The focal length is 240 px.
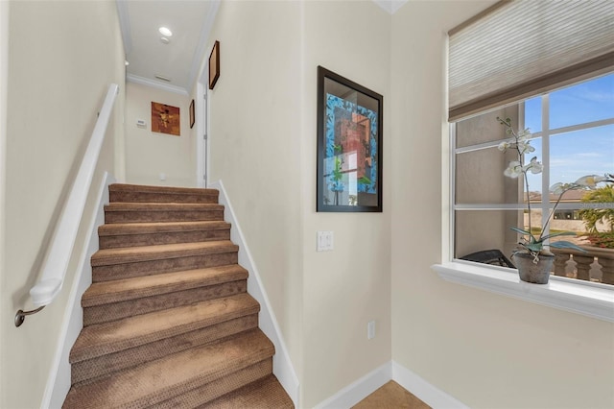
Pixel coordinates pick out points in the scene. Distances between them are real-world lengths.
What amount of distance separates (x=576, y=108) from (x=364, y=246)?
48.6 inches

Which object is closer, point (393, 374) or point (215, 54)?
point (393, 374)

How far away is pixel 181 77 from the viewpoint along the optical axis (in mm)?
4426

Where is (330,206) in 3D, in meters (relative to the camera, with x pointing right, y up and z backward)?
(0.14, -0.01, -1.44)

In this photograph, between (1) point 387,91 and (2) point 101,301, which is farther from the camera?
(1) point 387,91

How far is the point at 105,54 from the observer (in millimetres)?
2232

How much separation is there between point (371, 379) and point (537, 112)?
1848 mm

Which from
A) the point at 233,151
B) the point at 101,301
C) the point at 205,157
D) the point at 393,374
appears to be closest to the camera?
the point at 101,301

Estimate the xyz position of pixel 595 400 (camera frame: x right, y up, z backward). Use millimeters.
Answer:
(1196, -814, -1009)

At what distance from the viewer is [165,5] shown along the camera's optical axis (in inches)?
112

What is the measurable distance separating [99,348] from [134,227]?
928 mm

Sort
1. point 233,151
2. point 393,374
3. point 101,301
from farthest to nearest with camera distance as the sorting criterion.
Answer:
1. point 233,151
2. point 393,374
3. point 101,301

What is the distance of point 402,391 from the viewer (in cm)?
165

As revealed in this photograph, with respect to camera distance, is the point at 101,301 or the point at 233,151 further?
the point at 233,151

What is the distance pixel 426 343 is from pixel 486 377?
34cm

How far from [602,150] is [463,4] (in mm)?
1047

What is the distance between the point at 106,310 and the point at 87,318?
92 mm

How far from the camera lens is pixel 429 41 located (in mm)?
1560

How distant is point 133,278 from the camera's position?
5.66 feet

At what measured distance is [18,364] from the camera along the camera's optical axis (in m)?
0.76

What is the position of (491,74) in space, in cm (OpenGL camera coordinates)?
(100, 70, -132)

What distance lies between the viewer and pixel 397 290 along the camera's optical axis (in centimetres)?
176

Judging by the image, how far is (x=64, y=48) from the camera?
4.09ft
